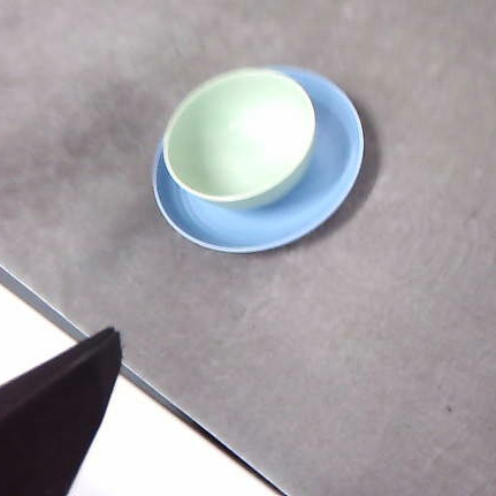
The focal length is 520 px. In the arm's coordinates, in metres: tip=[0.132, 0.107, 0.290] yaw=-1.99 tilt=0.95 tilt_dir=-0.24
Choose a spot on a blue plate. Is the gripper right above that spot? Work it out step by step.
Blue plate: pixel (332, 163)
Where the gripper would land: (409, 474)
Gap right in the picture ≈ -0.043 m
Gap up in the picture ≈ 0.250 m
Picture right, in the arm's axes = (cos(yaw), sin(yaw)) = (cos(-1.99), sin(-1.99)) = (-0.407, -0.913)
Picture up, in the arm's axes = (-sin(yaw), cos(yaw)) = (0.913, -0.407)
Move = gap right * picture right + gap up * picture up = -0.043 * (-0.407, -0.913) + 0.250 * (0.913, -0.407) = (0.246, -0.062) m
Target = tip + move = (0.132, 0.107) + (0.246, -0.062) = (0.378, 0.045) m
Distance to move = sqrt(0.246^2 + (-0.062)^2) = 0.254 m
Lined up (within 0.02 m)? 0.254 >= 0.02, so no
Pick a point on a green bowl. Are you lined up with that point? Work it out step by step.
Green bowl: pixel (239, 134)
Where the gripper would land: (409, 474)
Gap right in the picture ≈ -0.129 m
Gap up in the picture ≈ 0.290 m
Picture right, in the arm's axes = (cos(yaw), sin(yaw)) = (cos(-1.99), sin(-1.99)) = (-0.407, -0.913)
Picture up, in the arm's axes = (-sin(yaw), cos(yaw)) = (0.913, -0.407)
Move = gap right * picture right + gap up * picture up = -0.129 * (-0.407, -0.913) + 0.290 * (0.913, -0.407) = (0.317, 0.000) m
Target = tip + move = (0.132, 0.107) + (0.317, 0.000) = (0.449, 0.107) m
Distance to move = sqrt(0.317^2 + 0.000^2) = 0.317 m
Lined up (within 0.02 m)? 0.317 >= 0.02, so no
